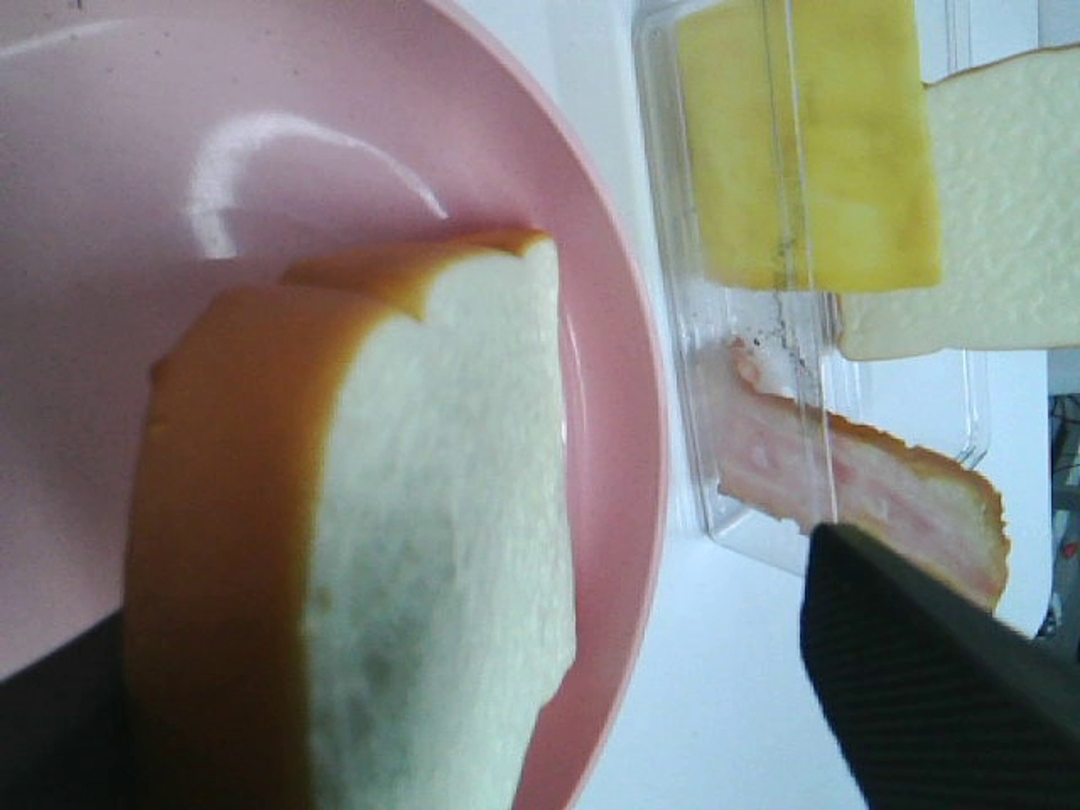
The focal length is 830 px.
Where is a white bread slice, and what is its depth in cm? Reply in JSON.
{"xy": [1006, 117], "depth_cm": 28.4}
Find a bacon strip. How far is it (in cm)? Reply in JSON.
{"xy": [928, 507], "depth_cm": 21.9}
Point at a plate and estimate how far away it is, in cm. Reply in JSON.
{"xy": [193, 144], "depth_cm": 15.4}
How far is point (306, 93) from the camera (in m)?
0.166
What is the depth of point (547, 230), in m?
0.199
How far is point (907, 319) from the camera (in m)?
0.320
